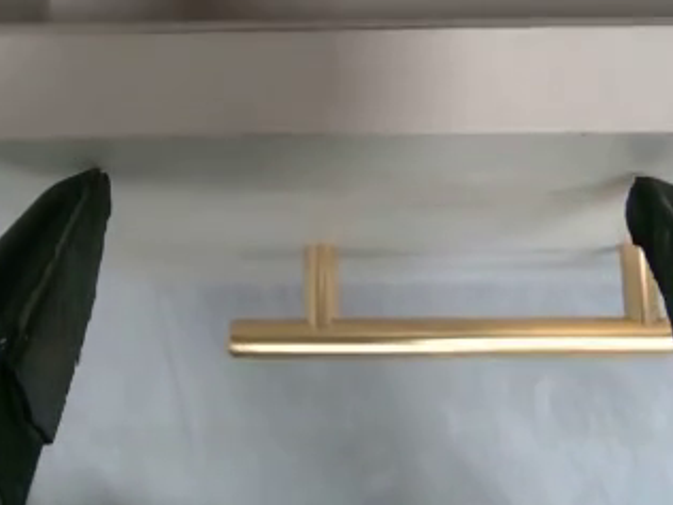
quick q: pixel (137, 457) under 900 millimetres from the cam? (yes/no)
Yes.
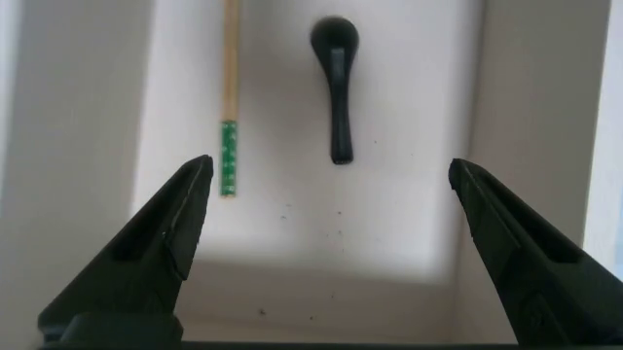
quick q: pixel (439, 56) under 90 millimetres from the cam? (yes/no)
No.
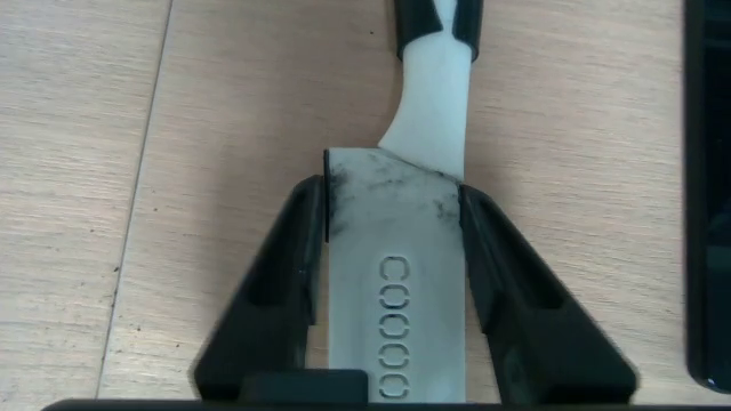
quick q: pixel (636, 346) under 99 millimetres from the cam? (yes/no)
No.
